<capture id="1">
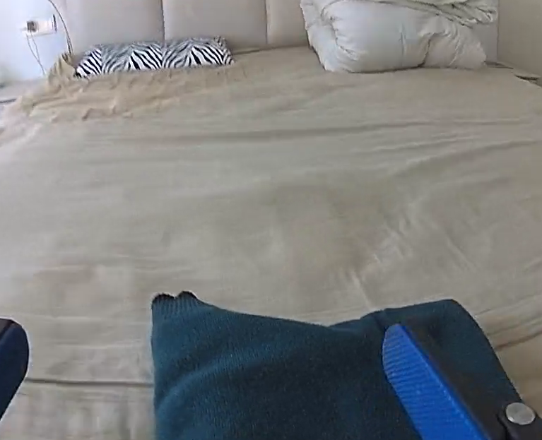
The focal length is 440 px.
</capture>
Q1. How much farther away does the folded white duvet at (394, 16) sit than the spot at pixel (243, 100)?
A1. 0.21 m

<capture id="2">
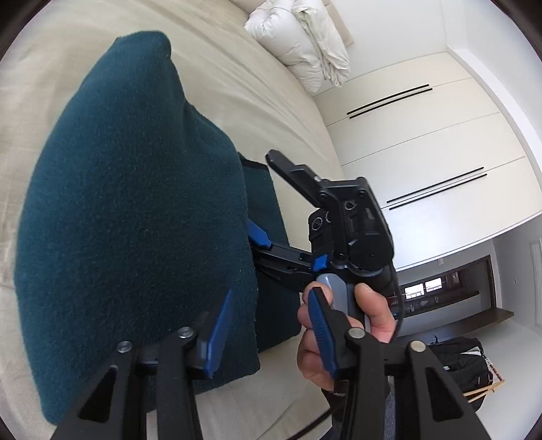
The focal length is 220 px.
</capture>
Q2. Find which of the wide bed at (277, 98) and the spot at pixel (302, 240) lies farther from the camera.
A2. the wide bed at (277, 98)

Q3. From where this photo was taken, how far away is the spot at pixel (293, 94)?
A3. 0.80 m

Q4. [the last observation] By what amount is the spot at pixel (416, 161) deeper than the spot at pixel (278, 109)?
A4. 0.91 m

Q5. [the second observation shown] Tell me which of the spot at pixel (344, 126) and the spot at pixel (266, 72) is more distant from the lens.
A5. the spot at pixel (344, 126)

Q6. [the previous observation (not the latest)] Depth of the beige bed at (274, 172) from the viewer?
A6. 0.65 m

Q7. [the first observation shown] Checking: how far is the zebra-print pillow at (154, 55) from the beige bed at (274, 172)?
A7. 1.19 m

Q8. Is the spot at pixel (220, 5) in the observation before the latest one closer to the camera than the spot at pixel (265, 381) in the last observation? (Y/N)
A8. N

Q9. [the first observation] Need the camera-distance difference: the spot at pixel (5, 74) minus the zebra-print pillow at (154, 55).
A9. 0.29 m

